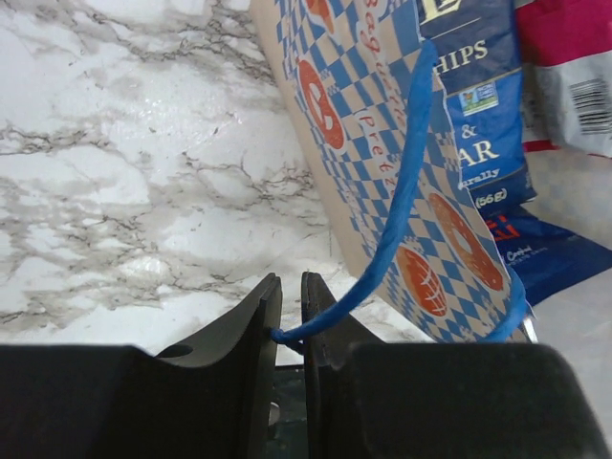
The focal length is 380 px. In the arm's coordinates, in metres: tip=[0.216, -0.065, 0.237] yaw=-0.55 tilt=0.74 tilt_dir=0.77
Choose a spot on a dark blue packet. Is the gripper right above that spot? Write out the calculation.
Dark blue packet: at (551, 258)
Going straight down, the gripper lands at: (248, 217)
Offset right in the image ≈ 0.193 m
Offset up in the image ≈ -0.015 m
Image right, in the arm's axes = (cos(yaw), sin(yaw)) = (cos(-0.55), sin(-0.55)) = (0.853, -0.523)
Image up, in the arm's axes = (-sin(yaw), cos(yaw)) = (0.523, 0.853)
Move = offset right × image right + offset up × image up = 0.193 × (0.853, -0.523) + (-0.015) × (0.523, 0.853) = (0.157, -0.114) m
Goal = tip + move = (0.216, -0.065) + (0.157, -0.114) = (0.373, -0.179) m
Length of the move = √(0.157² + (-0.114)²) = 0.194 m
Lined up (within 0.02 m)? 0.194 ≥ 0.02, so no
